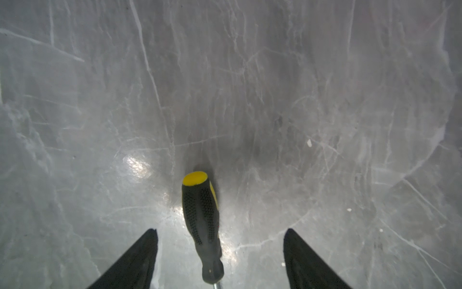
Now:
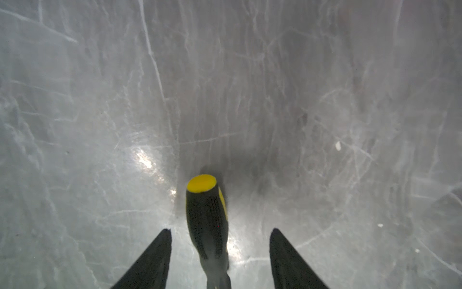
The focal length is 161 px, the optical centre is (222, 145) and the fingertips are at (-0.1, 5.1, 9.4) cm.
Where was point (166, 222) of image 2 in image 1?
[164, 216]
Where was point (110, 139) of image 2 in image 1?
[113, 144]
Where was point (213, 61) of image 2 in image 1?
[202, 75]
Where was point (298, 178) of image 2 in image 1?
[278, 172]
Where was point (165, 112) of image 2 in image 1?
[162, 119]
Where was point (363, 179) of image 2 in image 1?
[331, 170]
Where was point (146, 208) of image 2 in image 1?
[146, 204]
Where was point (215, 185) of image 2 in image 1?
[206, 178]
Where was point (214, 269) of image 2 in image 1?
[208, 253]
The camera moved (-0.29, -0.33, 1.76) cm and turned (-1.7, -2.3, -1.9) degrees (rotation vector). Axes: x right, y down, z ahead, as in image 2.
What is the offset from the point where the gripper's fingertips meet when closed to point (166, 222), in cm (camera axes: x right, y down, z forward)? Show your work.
Same point in image 1: (164, 216)
Lens distortion: small
Without the rotation = (164, 216) rotated by (1.7, 2.3, 1.9) degrees = (170, 208)
Parallax in y = 208 − 222 = -14 px
Pixels from centre = 208 − 145 = 63 px
Depth = (focal length × move down − pixels from centre × move ahead) ÷ parallax = (161 × (-0.33) − 63 × 1.76) ÷ (-14) = (-53.13 − 110.88) ÷ (-14) = -164.01 ÷ (-14) = 11.7 cm
Right of the camera ≈ -4.0 cm
Down from the camera ≈ 5.2 cm
From the fingertips = (right, down, depth) − fingertips = (-4.0, 5.2, 11.7) − (-0.1, 5.1, 9.4) = (-3.9, 0.1, 2.3) cm
Between the fingers? no
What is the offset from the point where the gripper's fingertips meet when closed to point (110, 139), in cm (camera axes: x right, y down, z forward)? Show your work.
Same point in image 1: (113, 144)
Lens distortion: small
Without the rotation = (113, 144) rotated by (1.7, 2.3, 1.9) degrees = (122, 136)
Parallax in x = 122 − 110 = 12 px
Pixels from centre = 122 − 222 = -100 px
Depth = (focal length × move right − pixels from centre × move ahead) ÷ parallax = (161 × (-0.29) − (-100) × 1.76) ÷ 12 = (-46.69 − (-176)) ÷ 12 = 129.31 ÷ 12 = 10.8 cm
Right of the camera = (x − centre x) × depth ÷ focal length = (110 − 222) × 10.8 ÷ 161 = -7.5 cm
Down from the camera = (y − centre y) × depth ÷ focal length = (139 − 145) × 10.8 ÷ 161 = -0.4 cm
From the fingertips = (right, down, depth) − fingertips = (-7.5, -0.4, 10.8) − (-0.1, 5.1, 9.4) = (-7.4, -5.5, 1.4) cm
Between the fingers? no
